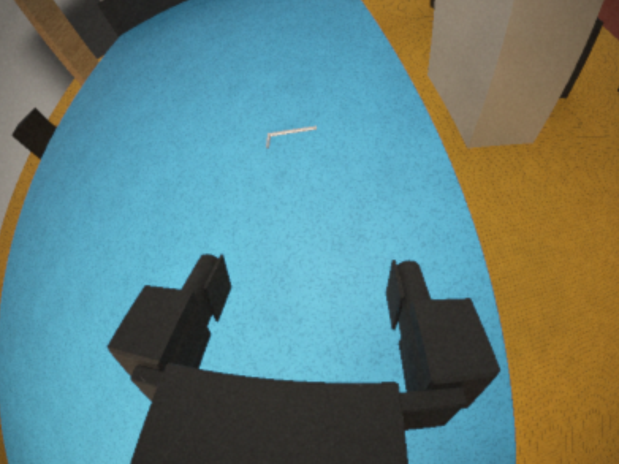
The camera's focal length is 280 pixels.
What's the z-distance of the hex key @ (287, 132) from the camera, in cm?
roughly 35.1 centimeters
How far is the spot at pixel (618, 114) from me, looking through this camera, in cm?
roughly 112.4 centimeters
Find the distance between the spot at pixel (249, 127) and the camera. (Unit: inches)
roughly 14.8 inches
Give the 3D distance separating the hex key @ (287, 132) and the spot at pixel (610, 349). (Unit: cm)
roughly 162.1 centimeters
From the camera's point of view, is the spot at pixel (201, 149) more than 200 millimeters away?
yep
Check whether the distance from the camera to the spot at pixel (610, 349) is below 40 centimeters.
nope
